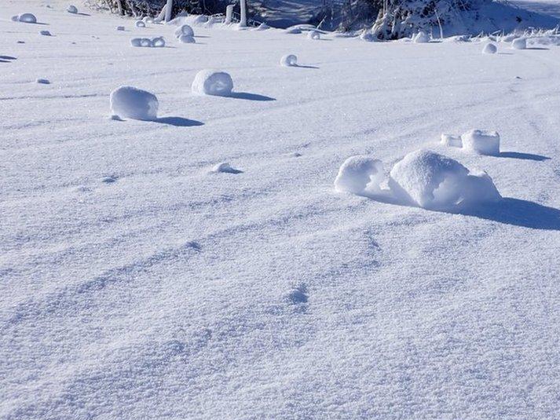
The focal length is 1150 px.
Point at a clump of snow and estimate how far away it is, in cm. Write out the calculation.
Location: (439, 181)
Endpoints: (391, 173), (499, 194)
Apparent size = √((499 - 391)² + (194 - 173)²) = 110 px
Physical size ≈ 45.0 cm
Distance from the camera = focal length × physical size / apparent size = 1150 × 45.0 / 110 = 470.5 cm
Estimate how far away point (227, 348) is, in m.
3.491
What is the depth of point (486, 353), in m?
3.519
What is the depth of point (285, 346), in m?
3.520
